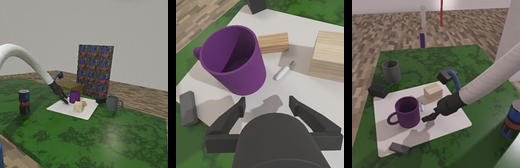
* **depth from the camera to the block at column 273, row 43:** 8.8 inches
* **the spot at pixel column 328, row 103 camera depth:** 7.3 inches
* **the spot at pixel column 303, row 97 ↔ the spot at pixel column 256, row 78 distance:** 3.2 inches
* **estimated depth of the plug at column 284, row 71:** 8.3 inches
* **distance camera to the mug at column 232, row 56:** 9.0 inches
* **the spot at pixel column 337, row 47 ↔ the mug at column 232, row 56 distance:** 6.6 inches
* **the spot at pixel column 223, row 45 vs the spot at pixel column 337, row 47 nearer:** the spot at pixel column 337, row 47
